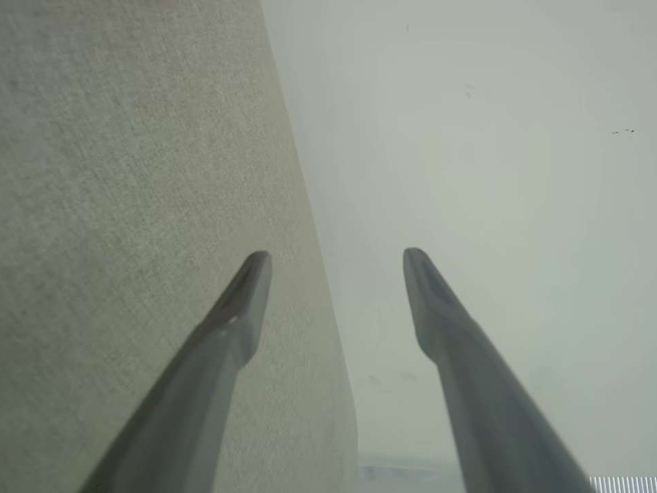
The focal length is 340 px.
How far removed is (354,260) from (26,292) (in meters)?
0.628

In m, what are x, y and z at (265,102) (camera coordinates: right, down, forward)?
(-0.057, -0.129, 0.300)

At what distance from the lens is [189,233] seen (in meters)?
0.188

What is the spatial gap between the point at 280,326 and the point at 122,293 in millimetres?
164

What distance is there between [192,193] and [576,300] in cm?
78.2

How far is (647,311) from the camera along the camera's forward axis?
2.132 feet

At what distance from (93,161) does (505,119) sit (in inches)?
22.70

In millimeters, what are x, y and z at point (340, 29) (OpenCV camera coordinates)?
(18, -341, 509)

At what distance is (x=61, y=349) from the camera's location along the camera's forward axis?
12.5 cm

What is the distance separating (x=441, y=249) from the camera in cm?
67.0

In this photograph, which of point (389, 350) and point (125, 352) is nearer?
point (125, 352)

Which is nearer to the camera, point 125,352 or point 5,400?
point 5,400

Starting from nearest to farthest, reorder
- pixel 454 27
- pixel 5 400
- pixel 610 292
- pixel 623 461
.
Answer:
pixel 5 400, pixel 454 27, pixel 610 292, pixel 623 461

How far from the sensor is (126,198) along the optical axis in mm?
150

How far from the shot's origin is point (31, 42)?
11.6 centimetres

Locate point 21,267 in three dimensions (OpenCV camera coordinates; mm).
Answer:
(-102, 7, 114)

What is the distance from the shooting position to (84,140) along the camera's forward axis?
13.3 cm

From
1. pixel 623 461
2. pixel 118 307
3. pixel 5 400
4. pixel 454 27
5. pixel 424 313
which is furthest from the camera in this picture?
pixel 623 461

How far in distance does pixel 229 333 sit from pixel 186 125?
15.3 centimetres

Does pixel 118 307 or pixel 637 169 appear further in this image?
pixel 637 169

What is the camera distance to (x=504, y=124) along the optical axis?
0.530m

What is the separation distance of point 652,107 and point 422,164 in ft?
1.226

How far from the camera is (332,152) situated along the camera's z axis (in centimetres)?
61.1
